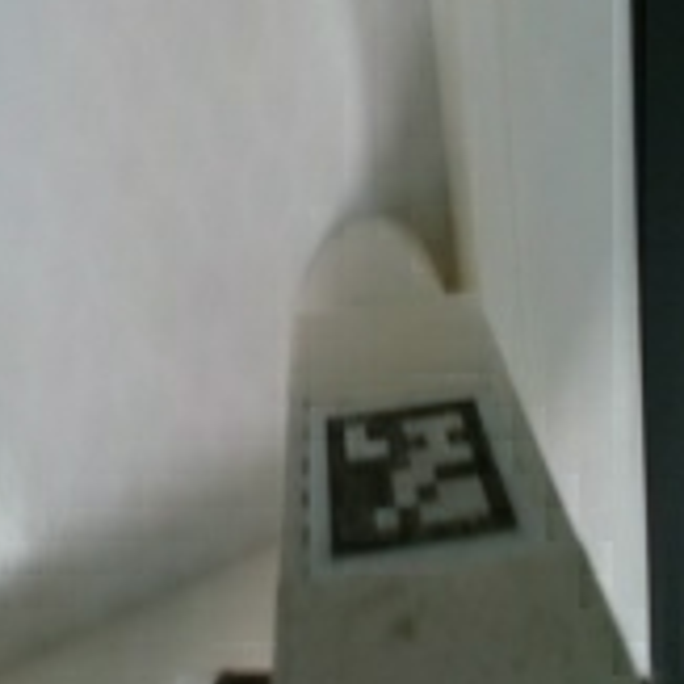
Q: How far is pixel (65, 438) from where the picture was taken, in inches?
A: 5.4 inches
Q: What's the distance to pixel (48, 509) from the camera position, in inches?
A: 5.5 inches
Q: Pixel (673, 304) vs pixel (522, 224), which is nearer the lens?
A: pixel (522, 224)
Q: How far is pixel (522, 253) from where the picture was taken, in inches?
A: 4.3 inches
